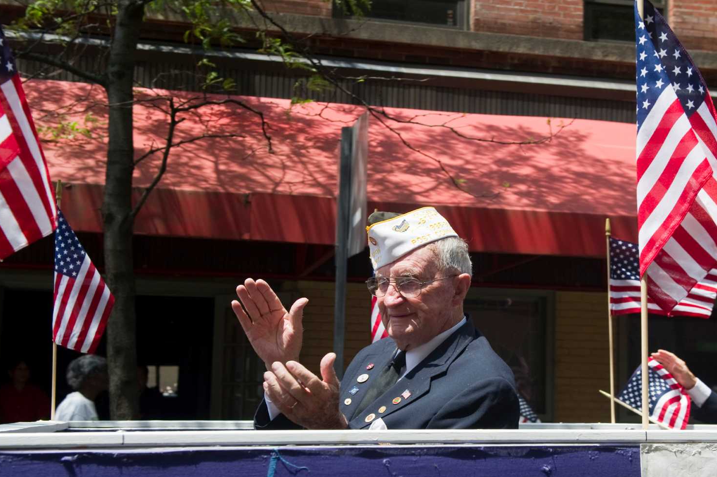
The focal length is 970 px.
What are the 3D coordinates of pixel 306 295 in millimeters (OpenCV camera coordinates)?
(-526, 586, 9993)

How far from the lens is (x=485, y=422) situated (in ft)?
9.11

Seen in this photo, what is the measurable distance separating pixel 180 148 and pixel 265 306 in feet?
18.9

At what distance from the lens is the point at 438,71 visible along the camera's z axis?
33.4ft

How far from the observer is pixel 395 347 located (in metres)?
3.64

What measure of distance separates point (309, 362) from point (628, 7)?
5.43 m

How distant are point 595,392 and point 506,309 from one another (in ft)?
4.30

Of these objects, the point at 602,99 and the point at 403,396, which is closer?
the point at 403,396

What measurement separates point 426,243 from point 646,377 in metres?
0.86

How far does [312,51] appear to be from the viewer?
10.00 m

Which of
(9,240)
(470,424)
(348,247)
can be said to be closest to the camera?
(470,424)

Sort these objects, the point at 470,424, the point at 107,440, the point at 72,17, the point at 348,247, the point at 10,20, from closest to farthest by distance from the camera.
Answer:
the point at 107,440
the point at 470,424
the point at 348,247
the point at 72,17
the point at 10,20

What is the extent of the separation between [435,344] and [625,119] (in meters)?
7.99

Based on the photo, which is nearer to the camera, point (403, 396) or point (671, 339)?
point (403, 396)

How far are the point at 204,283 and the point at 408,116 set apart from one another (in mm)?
2905

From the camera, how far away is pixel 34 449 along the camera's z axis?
2272 millimetres

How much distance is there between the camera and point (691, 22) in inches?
419

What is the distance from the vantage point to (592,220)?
824 cm

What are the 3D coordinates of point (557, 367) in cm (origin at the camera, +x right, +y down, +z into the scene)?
(215, 139, 1038)

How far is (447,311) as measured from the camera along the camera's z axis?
324 cm

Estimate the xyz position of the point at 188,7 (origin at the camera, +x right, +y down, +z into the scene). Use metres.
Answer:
(-1.41, -1.92, 8.25)

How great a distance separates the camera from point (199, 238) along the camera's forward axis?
924 centimetres

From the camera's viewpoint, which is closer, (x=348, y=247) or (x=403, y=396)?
(x=403, y=396)
